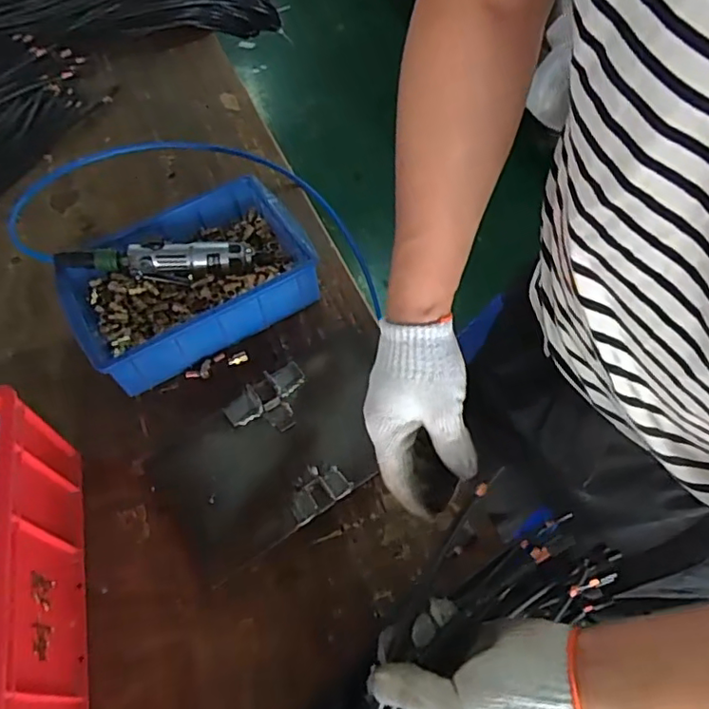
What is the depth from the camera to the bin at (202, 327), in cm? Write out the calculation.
Edges: (77, 341), (298, 223)
Actual size parallel to the image plane ≈ 33.0 cm
Size in the image = √((298 − 77)² + (341 − 223)²) = 251 px
Focal length ≈ 560 px
Depth = focal length × actual size ÷ size in the image = 560 × 33.0 ÷ 251 = 73.6 cm
